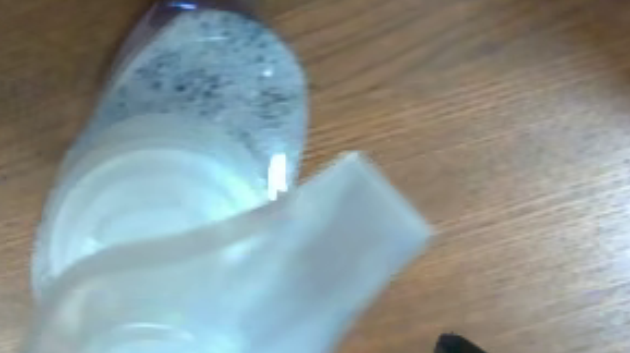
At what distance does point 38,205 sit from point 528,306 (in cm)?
18.8

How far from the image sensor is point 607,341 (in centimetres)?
30.1

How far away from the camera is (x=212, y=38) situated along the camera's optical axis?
140 mm

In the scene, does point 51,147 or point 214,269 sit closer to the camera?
point 214,269

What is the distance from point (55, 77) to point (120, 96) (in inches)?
4.26

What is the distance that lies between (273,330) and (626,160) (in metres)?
0.222

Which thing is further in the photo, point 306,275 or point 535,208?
point 535,208

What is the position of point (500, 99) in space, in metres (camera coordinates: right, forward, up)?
(0.063, 0.261, 0.027)

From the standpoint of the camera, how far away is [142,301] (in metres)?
0.086

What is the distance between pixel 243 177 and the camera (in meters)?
0.129

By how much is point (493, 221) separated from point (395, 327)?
0.179 ft

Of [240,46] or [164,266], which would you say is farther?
[240,46]

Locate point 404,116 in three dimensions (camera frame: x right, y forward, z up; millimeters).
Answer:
(30, 257, 21)

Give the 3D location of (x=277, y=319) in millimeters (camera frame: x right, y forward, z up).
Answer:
(-5, 88, -17)

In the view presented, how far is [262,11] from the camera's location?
0.236 m

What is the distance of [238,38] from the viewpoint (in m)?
0.142

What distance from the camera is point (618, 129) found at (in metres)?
0.272

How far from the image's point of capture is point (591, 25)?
0.258m

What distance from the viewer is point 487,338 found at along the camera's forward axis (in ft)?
0.961

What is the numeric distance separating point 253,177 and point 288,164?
0.053 feet

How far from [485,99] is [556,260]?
0.230ft

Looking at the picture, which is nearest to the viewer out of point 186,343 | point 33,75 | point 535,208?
point 186,343

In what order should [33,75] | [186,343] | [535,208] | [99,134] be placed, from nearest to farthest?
[186,343] → [99,134] → [33,75] → [535,208]
